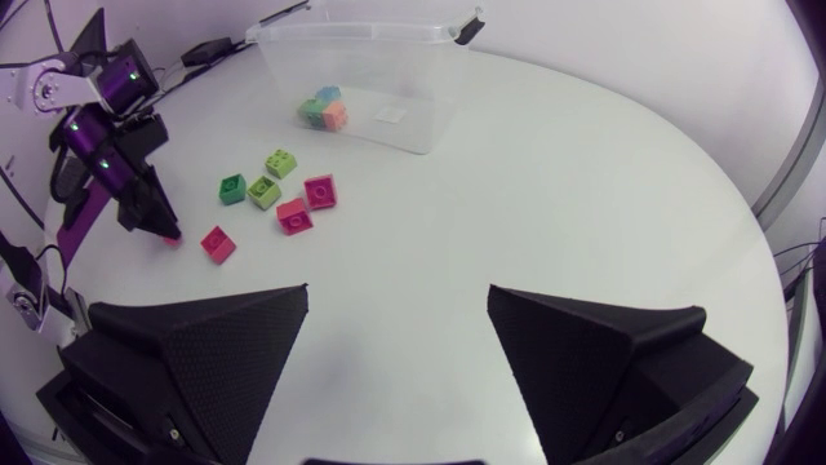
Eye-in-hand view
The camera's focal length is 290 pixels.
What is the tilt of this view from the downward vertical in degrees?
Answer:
34
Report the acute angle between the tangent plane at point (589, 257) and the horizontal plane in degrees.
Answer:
0
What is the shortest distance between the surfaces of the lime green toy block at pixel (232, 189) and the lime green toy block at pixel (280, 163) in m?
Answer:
0.04
